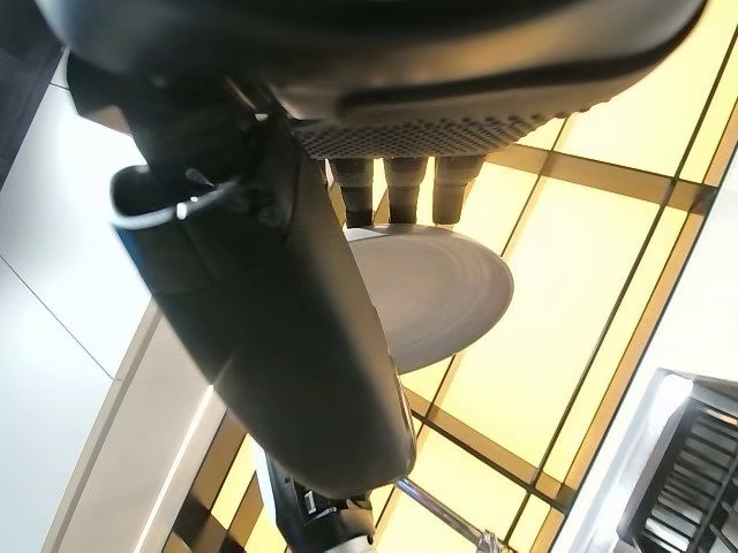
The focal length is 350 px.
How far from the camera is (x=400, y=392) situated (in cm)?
8.8

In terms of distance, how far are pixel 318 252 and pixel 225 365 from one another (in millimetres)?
27

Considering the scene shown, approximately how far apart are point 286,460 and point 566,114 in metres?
0.086

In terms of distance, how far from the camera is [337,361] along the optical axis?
0.067 m

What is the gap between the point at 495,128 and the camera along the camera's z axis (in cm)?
6.4

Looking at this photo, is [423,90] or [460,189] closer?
[423,90]

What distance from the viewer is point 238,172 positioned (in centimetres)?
5.0

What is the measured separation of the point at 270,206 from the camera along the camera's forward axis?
0.170 feet

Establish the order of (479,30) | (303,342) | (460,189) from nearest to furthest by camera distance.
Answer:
(479,30)
(303,342)
(460,189)

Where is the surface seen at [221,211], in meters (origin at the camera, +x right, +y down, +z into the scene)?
(-0.021, -0.011, 0.050)

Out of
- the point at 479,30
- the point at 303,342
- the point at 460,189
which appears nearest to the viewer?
the point at 479,30

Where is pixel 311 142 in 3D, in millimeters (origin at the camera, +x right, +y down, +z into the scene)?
(-12, -32, 77)

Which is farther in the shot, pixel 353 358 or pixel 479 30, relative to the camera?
pixel 353 358

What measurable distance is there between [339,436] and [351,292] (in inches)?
1.29

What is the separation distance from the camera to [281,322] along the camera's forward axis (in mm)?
60

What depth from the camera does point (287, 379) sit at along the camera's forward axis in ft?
0.215

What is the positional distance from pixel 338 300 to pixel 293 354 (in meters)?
0.013

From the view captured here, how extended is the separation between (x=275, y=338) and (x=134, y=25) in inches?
1.81

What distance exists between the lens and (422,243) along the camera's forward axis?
0.167m

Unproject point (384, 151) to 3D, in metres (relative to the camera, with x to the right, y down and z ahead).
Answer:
(0.004, -0.032, 0.081)

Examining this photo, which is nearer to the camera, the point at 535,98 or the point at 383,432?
the point at 535,98

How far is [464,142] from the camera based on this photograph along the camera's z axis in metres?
0.071

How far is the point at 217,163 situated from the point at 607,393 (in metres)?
0.853
